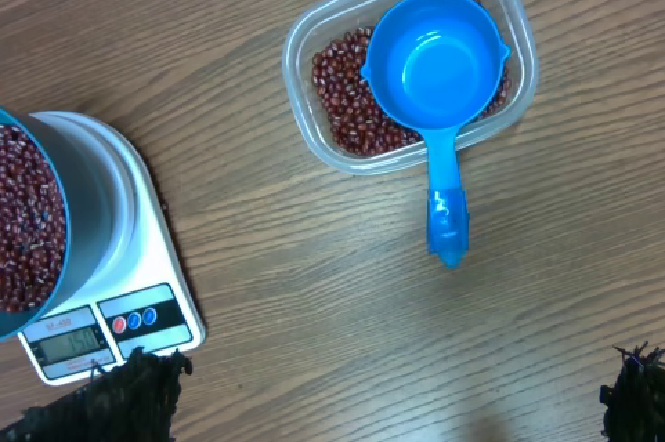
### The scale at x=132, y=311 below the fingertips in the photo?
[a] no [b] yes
a

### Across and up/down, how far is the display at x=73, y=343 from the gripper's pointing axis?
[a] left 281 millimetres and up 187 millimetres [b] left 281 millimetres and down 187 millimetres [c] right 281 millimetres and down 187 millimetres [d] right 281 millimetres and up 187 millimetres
b

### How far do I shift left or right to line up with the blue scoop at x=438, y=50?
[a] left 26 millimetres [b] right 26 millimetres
b

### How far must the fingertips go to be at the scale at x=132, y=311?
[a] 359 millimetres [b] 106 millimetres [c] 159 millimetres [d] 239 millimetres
a

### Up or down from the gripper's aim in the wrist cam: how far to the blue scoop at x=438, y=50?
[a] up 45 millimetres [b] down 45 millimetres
a

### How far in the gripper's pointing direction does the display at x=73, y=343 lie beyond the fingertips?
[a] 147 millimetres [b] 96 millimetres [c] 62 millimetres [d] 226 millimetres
d

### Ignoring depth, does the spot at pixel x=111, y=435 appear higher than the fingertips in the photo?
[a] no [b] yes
a

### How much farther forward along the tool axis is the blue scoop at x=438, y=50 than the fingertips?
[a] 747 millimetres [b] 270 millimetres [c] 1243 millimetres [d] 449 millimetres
b

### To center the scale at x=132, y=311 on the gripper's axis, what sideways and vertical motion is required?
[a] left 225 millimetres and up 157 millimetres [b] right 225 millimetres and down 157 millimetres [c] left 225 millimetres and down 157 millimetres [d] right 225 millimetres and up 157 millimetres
c

